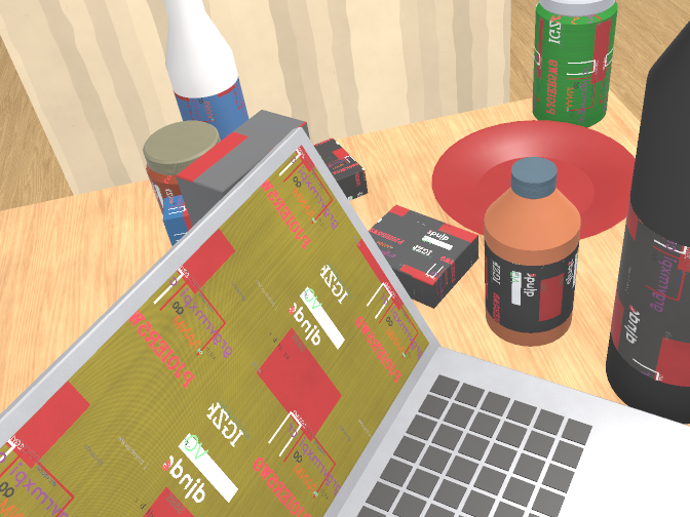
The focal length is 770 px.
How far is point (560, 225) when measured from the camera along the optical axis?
1.686 ft

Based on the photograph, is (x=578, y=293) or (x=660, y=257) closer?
(x=660, y=257)

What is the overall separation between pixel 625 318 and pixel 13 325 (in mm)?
496

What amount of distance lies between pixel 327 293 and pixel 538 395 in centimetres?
16.5

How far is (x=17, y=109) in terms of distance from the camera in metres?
2.640

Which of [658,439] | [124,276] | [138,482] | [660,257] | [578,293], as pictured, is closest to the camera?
[138,482]

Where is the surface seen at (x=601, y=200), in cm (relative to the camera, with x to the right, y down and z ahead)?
(22.9, -5.2, 68.2)

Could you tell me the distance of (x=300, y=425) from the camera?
0.470 meters

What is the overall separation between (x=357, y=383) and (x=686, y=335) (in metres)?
0.206

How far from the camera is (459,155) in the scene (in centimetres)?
74.6

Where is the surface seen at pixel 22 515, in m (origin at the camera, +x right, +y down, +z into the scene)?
(-0.143, 0.114, 0.350)

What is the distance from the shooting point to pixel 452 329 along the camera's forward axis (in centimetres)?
60.1

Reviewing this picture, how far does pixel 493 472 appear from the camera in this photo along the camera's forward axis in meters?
0.489

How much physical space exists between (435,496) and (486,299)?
6.54 inches

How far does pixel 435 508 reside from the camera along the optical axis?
1.561 feet

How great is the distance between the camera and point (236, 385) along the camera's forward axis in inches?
17.34

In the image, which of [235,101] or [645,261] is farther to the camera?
[235,101]
